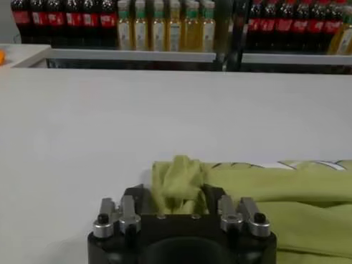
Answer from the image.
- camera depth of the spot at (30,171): 24.9 cm
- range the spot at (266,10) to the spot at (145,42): 52.9 cm
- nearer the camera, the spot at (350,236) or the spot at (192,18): the spot at (350,236)
